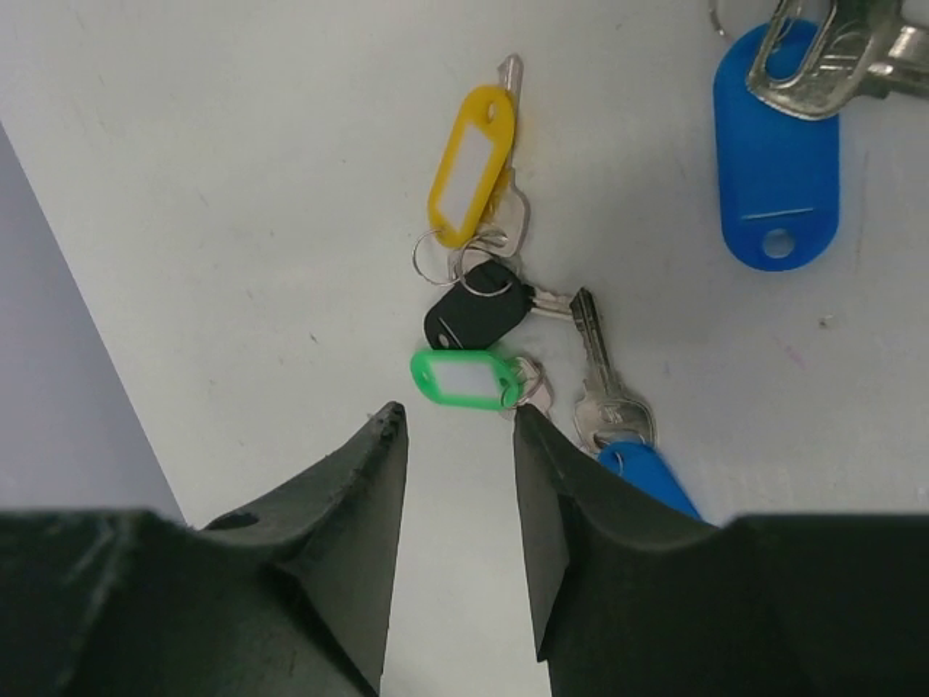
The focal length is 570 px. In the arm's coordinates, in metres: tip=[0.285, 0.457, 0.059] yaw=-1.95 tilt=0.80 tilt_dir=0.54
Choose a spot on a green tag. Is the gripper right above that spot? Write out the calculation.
Green tag: at (453, 378)
Going straight down, the gripper lands at: (538, 370)
Error right in the picture ≈ -0.033 m
Error up in the picture ≈ -0.012 m
Picture right, in the arm's axes = (cos(yaw), sin(yaw)) = (cos(-1.95), sin(-1.95)) = (-0.370, -0.929)
Picture up, in the arm's axes = (-sin(yaw), cos(yaw)) = (0.929, -0.370)
Move = error right × picture right + error up × picture up = -0.033 × (-0.370, -0.929) + (-0.012) × (0.929, -0.370) = (0.001, 0.035) m
Goal = tip + move = (0.285, 0.457) + (0.001, 0.035) = (0.286, 0.492) m
Length of the move = √(0.001² + 0.035²) = 0.035 m
Lined up (within 0.02 m)? 0.035 ≥ 0.02, so no
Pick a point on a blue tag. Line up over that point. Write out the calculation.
Blue tag: at (778, 159)
Going straight down, the gripper lands at: (538, 370)
Error right in the picture ≈ 0.055 m
Error up in the picture ≈ 0.067 m
Picture right, in the arm's axes = (cos(yaw), sin(yaw)) = (cos(-1.95), sin(-1.95)) = (-0.370, -0.929)
Picture up, in the arm's axes = (-sin(yaw), cos(yaw)) = (0.929, -0.370)
Move = error right × picture right + error up × picture up = 0.055 × (-0.370, -0.929) + 0.067 × (0.929, -0.370) = (0.042, -0.076) m
Goal = tip + move = (0.285, 0.457) + (0.042, -0.076) = (0.327, 0.381) m
Length of the move = √(0.042² + (-0.076)²) = 0.087 m
Lined up already (within 0.02 m)? 0.087 ≥ 0.02, so no
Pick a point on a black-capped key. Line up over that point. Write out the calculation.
Black-capped key: at (466, 320)
Going straight down, the gripper lands at: (538, 370)
Error right in the picture ≈ -0.025 m
Error up in the picture ≈ 0.012 m
Picture right, in the arm's axes = (cos(yaw), sin(yaw)) = (cos(-1.95), sin(-1.95)) = (-0.370, -0.929)
Picture up, in the arm's axes = (-sin(yaw), cos(yaw)) = (0.929, -0.370)
Move = error right × picture right + error up × picture up = -0.025 × (-0.370, -0.929) + 0.012 × (0.929, -0.370) = (0.020, 0.019) m
Goal = tip + move = (0.285, 0.457) + (0.020, 0.019) = (0.305, 0.476) m
Length of the move = √(0.020² + 0.019²) = 0.028 m
Lined up already (within 0.02 m)? 0.028 ≥ 0.02, so no
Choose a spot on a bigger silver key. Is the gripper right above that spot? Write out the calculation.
Bigger silver key: at (868, 51)
Going straight down, the gripper lands at: (538, 370)
Error right in the picture ≈ 0.066 m
Error up in the picture ≈ 0.086 m
Picture right, in the arm's axes = (cos(yaw), sin(yaw)) = (cos(-1.95), sin(-1.95)) = (-0.370, -0.929)
Picture up, in the arm's axes = (-sin(yaw), cos(yaw)) = (0.929, -0.370)
Move = error right × picture right + error up × picture up = 0.066 × (-0.370, -0.929) + 0.086 × (0.929, -0.370) = (0.055, -0.093) m
Goal = tip + move = (0.285, 0.457) + (0.055, -0.093) = (0.340, 0.364) m
Length of the move = √(0.055² + (-0.093)²) = 0.108 m
Lined up (within 0.02 m)? 0.108 ≥ 0.02, so no
